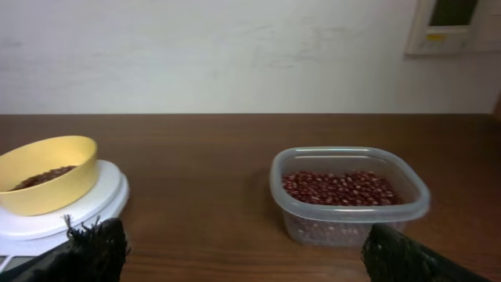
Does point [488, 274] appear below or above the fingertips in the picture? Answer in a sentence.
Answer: In the picture, point [488, 274] is below the fingertips.
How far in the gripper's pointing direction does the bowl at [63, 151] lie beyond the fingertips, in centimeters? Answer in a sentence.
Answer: Measured along the approach axis, the fingertips are short of the bowl at [63, 151] by 24.3 centimeters.
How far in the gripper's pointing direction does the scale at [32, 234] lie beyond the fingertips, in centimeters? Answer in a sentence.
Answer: Measured along the approach axis, the fingertips are short of the scale at [32, 234] by 13.1 centimeters.
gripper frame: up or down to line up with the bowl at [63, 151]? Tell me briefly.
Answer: You'd move down.
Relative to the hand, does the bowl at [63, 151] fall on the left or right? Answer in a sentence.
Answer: In the photo, the bowl at [63, 151] is found to the left of the gripper.
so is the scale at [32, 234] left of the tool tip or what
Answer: yes
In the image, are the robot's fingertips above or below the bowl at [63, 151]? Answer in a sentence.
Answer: The robot's fingertips appear below the bowl at [63, 151] in the image.
